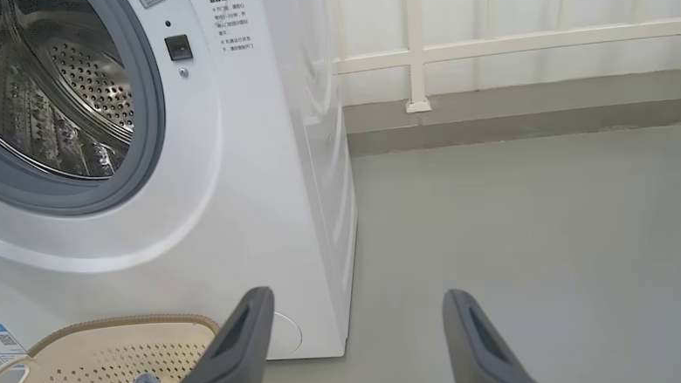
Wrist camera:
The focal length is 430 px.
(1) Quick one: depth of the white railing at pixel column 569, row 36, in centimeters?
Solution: Its depth is about 113.4 cm.
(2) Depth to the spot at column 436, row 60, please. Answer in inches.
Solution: I'd estimate 46.6 in.
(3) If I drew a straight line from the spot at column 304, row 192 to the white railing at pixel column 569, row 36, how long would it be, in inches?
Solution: Somewhere around 39.5 in.
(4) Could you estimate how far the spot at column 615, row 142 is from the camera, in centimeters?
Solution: Maybe 107.1 cm.
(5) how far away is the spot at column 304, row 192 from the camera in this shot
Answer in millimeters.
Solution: Approximately 458 mm.
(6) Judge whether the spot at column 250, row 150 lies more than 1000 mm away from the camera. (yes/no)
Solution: no
